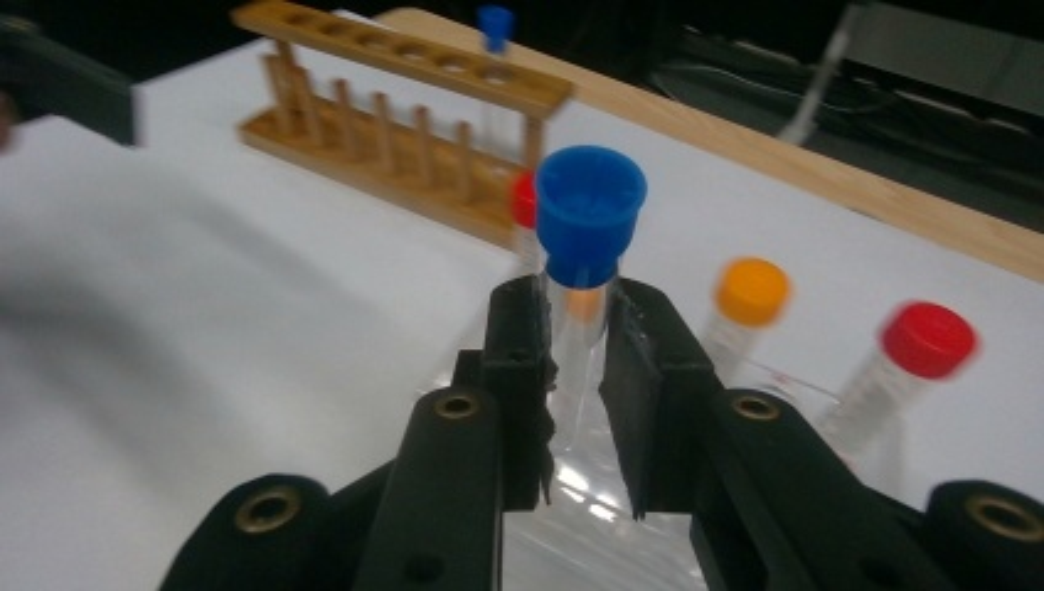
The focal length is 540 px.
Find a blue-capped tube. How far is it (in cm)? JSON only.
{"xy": [589, 178], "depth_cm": 7.7}
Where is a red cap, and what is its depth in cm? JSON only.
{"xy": [927, 338], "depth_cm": 14.1}
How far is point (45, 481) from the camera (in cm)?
23.1
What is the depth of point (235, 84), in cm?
46.3
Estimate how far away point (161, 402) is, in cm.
25.8
